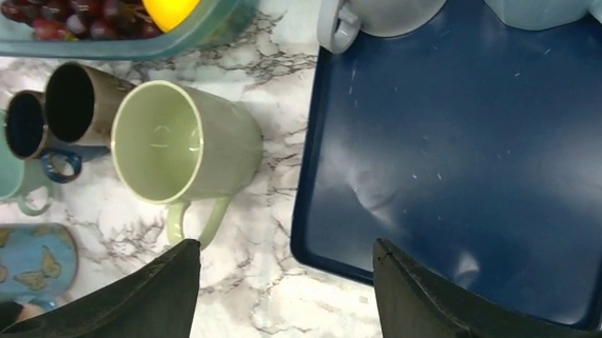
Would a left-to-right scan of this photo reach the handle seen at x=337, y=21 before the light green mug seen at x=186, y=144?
No
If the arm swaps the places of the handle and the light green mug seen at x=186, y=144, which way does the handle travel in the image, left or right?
Left
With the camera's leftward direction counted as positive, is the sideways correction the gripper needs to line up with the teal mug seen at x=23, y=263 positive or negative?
Positive
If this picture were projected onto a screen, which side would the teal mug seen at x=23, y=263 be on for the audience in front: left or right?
Left
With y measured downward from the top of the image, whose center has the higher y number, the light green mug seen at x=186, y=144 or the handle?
The light green mug
